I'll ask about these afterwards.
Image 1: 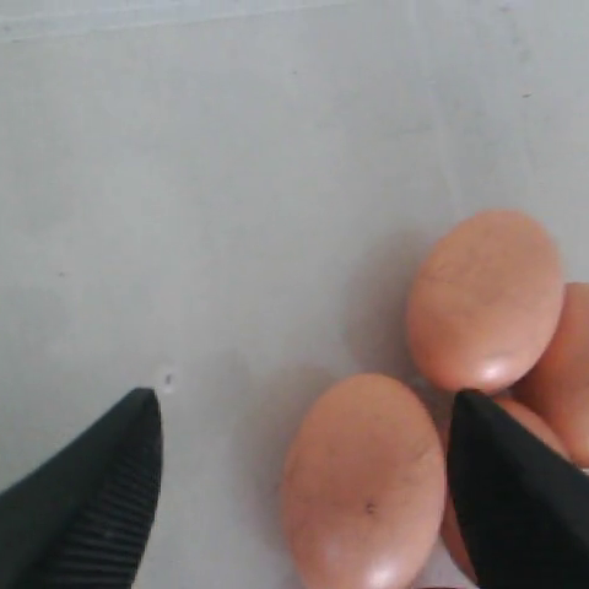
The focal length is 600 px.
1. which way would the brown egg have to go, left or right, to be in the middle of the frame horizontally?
left
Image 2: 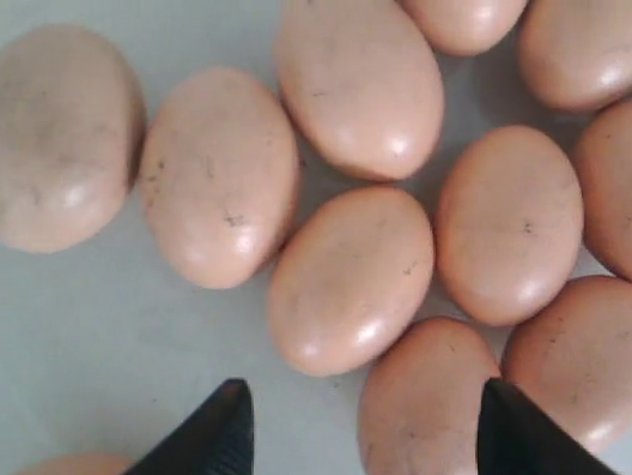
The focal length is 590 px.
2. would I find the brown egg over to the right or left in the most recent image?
left
